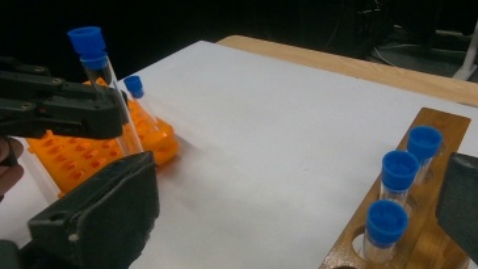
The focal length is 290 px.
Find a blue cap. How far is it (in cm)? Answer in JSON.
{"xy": [386, 218], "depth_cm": 12.1}
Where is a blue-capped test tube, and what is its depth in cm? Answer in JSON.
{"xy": [87, 38], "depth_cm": 15.4}
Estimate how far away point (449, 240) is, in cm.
21.4
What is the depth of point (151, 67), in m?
0.591
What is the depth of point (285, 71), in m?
0.493
